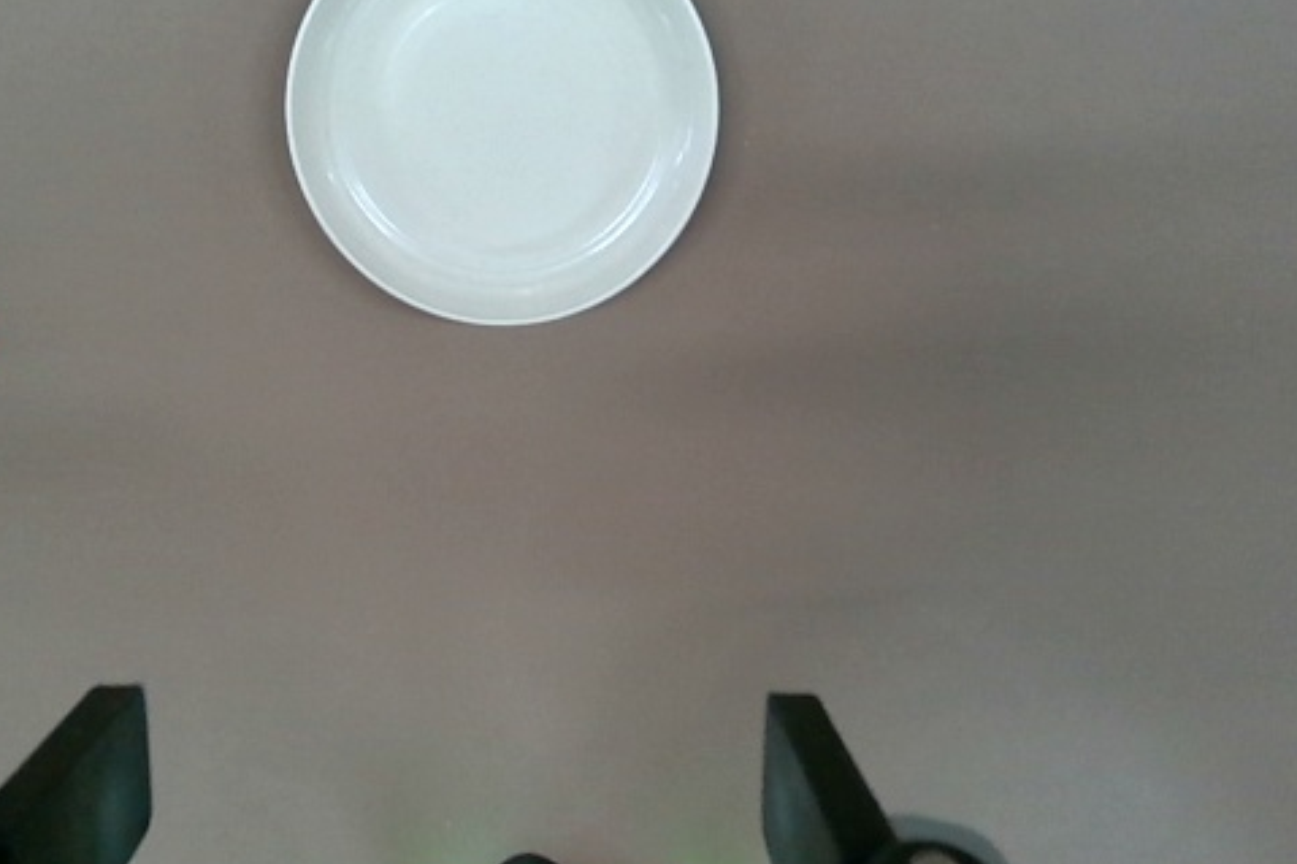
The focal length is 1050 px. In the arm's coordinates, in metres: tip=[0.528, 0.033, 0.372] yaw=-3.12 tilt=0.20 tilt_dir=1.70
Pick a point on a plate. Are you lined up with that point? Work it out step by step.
Plate: pixel (507, 98)
Going straight down, the gripper lands at: (487, 222)
Error right in the picture: about 0.011 m
Error up in the picture: about 0.060 m
Picture right, in the arm's axes = (cos(yaw), sin(yaw)) = (cos(-3.12), sin(-3.12)) = (-1.000, -0.022)
Picture up, in the arm's axes = (-sin(yaw), cos(yaw)) = (0.022, -1.000)
Move = error right * picture right + error up * picture up = 0.011 * (-1.000, -0.022) + 0.060 * (0.022, -1.000) = (-0.010, -0.060) m
Goal = tip + move = (0.528, 0.033) + (-0.010, -0.060) = (0.518, -0.027) m
Length of the move = sqrt((-0.010)^2 + (-0.060)^2) = 0.061 m
Lined up (within 0.02 m)? 0.061 >= 0.02, so no
